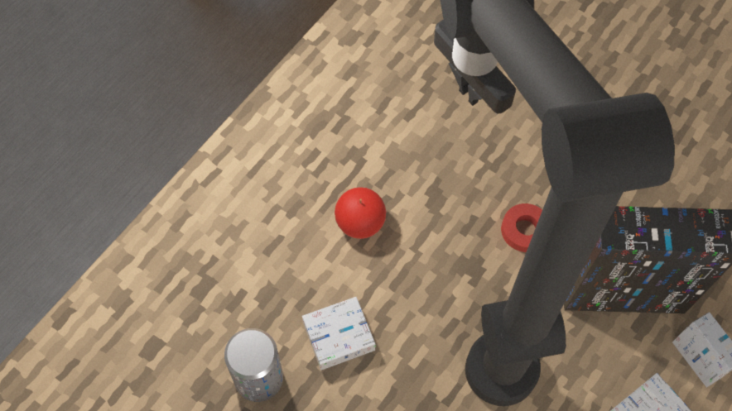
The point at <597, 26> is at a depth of 1.56 metres.
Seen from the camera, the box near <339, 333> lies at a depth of 1.31 metres.
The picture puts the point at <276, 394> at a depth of 1.30 metres.
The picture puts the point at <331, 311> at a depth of 1.32 metres.
